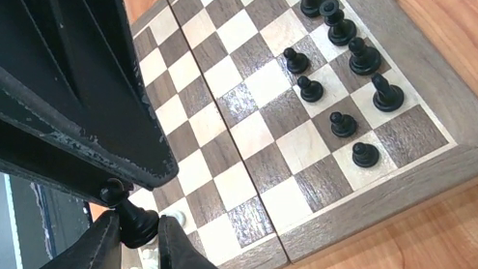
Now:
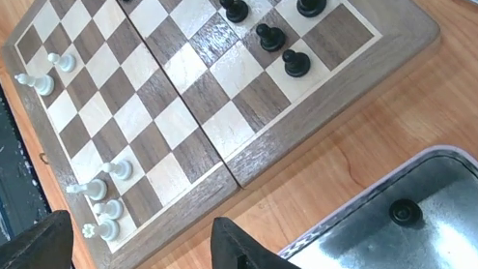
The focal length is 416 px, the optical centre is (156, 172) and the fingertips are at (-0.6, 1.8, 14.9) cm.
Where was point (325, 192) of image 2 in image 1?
out of view
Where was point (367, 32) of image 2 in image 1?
[442, 137]
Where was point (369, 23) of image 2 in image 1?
[445, 129]
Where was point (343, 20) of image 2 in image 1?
[418, 121]
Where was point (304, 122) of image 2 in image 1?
[364, 212]
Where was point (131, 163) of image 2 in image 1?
[185, 215]
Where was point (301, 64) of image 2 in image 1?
[370, 157]
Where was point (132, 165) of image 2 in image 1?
[186, 218]
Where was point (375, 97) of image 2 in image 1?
[440, 200]
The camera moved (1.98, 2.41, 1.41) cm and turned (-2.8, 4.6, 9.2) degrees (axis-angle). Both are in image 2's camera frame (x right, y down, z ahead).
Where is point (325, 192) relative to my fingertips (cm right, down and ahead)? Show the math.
In image 1: out of view, so can't triangulate
Depth by eye ≈ 27.2 cm
Right of the camera ≈ 11.2 cm
Down from the camera ≈ 1.3 cm
Offset = (right, down, depth) - fingertips = (11.2, 1.3, 27.2) - (-0.6, 1.8, 14.9) = (11.8, -0.5, 12.3) cm
Between the fingers? no
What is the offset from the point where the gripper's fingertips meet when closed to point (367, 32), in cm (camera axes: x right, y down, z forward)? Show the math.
In image 1: (442, 137)
Lens distortion: small
Corrected for the turn = (442, 137) rotated by (2.8, -4.6, -9.2) degrees = (387, 78)
Disparity in y = 78 - 32 = 46 px
Pixels from centre = 78 - 172 = -94 px
Depth = (focal length × move down - pixels from centre × move ahead) / disparity = (416 × 2.41 - (-94) × 1.41) / 46 = (1002.56 - (-132.54)) / 46 = 1135.1 / 46 = 24.7 cm
Right of the camera ≈ 12.7 cm
Down from the camera ≈ -8.4 cm
Offset = (right, down, depth) - fingertips = (12.7, -8.4, 24.7) - (-0.6, 1.8, 14.9) = (13.3, -10.2, 9.8) cm
Between the fingers? no
